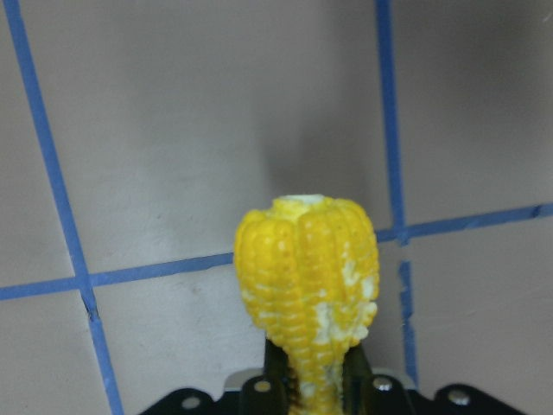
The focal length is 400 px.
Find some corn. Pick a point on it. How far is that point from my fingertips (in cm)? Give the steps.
Where the fingertips would meet: at (309, 352), depth ≈ 16.0 cm
Corn: at (306, 254), depth ≈ 12.8 cm
Ahead = object depth - fingertip depth = 12.8 - 16.0 = -3.2 cm
Right of the fingertips ≈ -0.4 cm
Down from the fingertips ≈ -4.3 cm
Distance = sqrt(ahead^2 + right^2 + down^2) = sqrt((-3.2)^2 + (-0.4)^2 + (-4.3)^2) = 5.4 cm
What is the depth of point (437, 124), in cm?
28.3
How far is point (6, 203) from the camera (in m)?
0.287
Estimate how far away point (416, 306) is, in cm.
31.3
